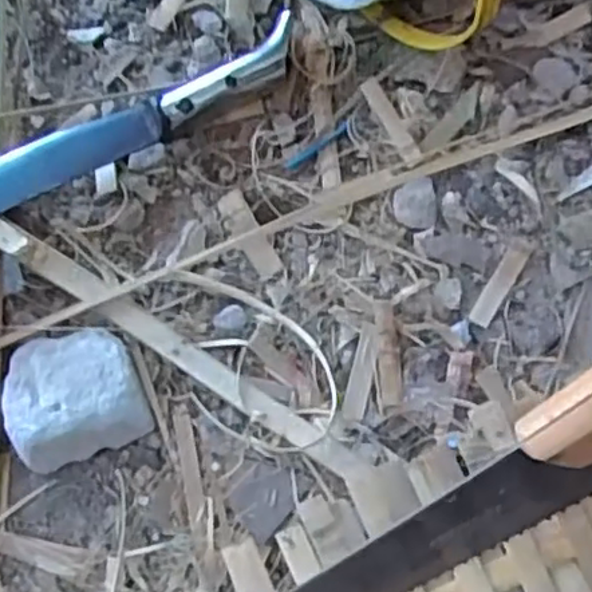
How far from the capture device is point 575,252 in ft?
1.829

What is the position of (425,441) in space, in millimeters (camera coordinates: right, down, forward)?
(88, 99, 525)

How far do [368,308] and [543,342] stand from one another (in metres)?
0.120

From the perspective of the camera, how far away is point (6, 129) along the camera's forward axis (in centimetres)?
60.4

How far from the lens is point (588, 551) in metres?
0.418

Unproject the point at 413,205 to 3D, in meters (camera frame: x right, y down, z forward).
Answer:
(0.084, -0.064, 0.568)

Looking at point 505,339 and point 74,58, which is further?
point 74,58

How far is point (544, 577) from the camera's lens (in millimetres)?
414

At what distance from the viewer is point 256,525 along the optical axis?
0.509m

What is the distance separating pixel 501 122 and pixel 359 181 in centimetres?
11.0

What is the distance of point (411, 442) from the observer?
52.5 cm

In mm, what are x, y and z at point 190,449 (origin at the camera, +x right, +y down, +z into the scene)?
(-72, 106, 528)

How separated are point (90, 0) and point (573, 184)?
1.305 feet

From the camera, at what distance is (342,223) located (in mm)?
569

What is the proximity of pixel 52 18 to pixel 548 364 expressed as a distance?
45.7 centimetres

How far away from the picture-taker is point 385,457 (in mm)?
523

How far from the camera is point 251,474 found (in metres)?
0.514

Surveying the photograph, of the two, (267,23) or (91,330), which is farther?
(267,23)

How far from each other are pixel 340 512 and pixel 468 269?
212 mm

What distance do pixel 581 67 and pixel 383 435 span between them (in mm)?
306

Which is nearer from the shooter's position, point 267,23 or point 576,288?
point 576,288
